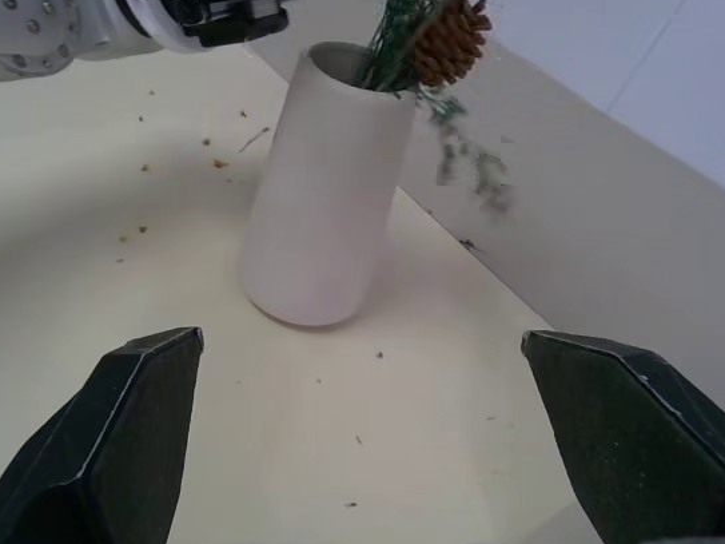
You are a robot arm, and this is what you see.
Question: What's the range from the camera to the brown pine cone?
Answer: The depth is 8.9 in.

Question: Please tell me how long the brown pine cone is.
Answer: 1.7 in, roughly.

